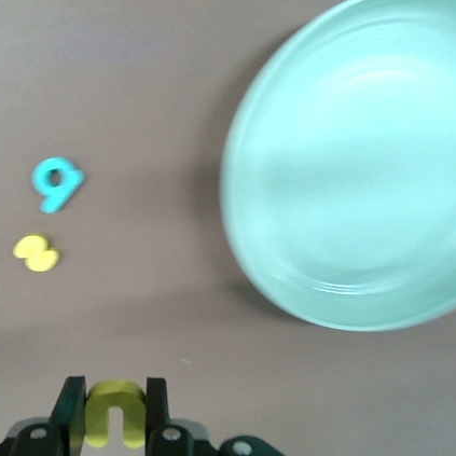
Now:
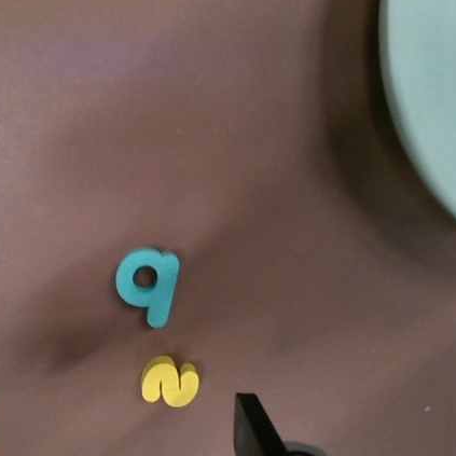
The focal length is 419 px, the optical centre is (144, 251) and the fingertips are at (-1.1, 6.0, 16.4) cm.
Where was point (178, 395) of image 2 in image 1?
[36, 262]
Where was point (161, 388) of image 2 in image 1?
[27, 253]
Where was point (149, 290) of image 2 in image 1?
[53, 186]
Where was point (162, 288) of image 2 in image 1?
[62, 189]
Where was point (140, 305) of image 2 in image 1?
[42, 193]
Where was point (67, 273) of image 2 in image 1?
[9, 148]
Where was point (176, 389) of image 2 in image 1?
[36, 258]
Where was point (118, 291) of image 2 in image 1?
[31, 176]
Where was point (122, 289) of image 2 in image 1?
[35, 176]
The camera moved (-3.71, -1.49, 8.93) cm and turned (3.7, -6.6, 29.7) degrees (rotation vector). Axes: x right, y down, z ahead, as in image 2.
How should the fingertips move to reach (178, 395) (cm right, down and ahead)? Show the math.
In image 1: (36, 262)
Lens distortion: small
With the camera's turn undone = (36, 262) rotated by (-3.7, 6.6, -29.7) degrees = (110, 327)
Parallax in x = 110 - 178 = -68 px
Pixels from centre = 110 - 144 = -34 px
Depth = (focal length * move right - pixels from centre * move ahead) / parallax = (419 * (-3.71) - (-34) * 8.93) / (-68) = (-1554.49 - (-303.62)) / (-68) = -1250.87 / (-68) = 18.4 cm
Right of the camera = (x - centre x) * depth / focal length = (178 - 144) * 18.4 / 419 = 1.5 cm
Down from the camera = (y - centre y) * depth / focal length = (395 - 251) * 18.4 / 419 = 6.3 cm
From the fingertips = (right, down, depth) - fingertips = (1.5, 6.3, 18.4) - (-1.1, 6.0, 16.4) = (2.6, 0.3, 2.0) cm
Between the fingers? no
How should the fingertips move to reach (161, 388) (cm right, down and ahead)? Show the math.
In image 1: (27, 253)
Lens distortion: small
With the camera's turn undone = (27, 253) rotated by (-3.7, 6.6, -29.7) degrees = (98, 323)
Parallax in y = 323 - 388 = -65 px
Pixels from centre = 323 - 251 = 72 px
Depth = (focal length * move down - pixels from centre * move ahead) / parallax = (419 * (-1.49) - 72 * 8.93) / (-65) = (-624.31 - 642.96) / (-65) = -1267.27 / (-65) = 19.5 cm
Right of the camera = (x - centre x) * depth / focal length = (161 - 144) * 19.5 / 419 = 0.8 cm
Down from the camera = (y - centre y) * depth / focal length = (388 - 251) * 19.5 / 419 = 6.4 cm
From the fingertips = (right, down, depth) - fingertips = (0.8, 6.4, 19.5) - (-1.1, 6.0, 16.4) = (1.9, 0.4, 3.1) cm
Between the fingers? no
